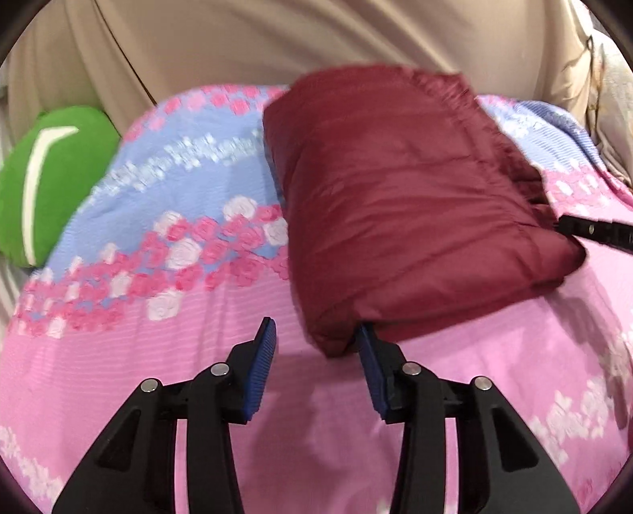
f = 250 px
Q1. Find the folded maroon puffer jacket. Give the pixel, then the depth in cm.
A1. (x=399, y=206), 13 cm

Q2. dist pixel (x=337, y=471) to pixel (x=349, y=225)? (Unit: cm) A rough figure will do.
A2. 14 cm.

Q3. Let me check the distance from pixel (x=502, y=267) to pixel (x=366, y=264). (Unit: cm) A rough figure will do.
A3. 9 cm.

